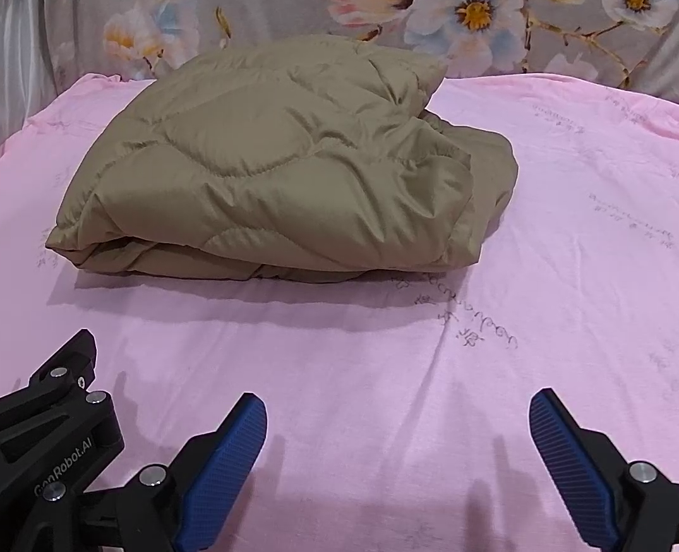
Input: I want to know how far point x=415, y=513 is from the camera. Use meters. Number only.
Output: 0.121
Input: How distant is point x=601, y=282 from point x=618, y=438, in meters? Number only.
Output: 0.117
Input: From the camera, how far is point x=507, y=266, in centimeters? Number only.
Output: 23.0
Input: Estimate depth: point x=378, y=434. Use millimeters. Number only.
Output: 149
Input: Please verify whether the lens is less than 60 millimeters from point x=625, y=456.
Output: No
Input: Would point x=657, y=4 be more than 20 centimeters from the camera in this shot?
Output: Yes
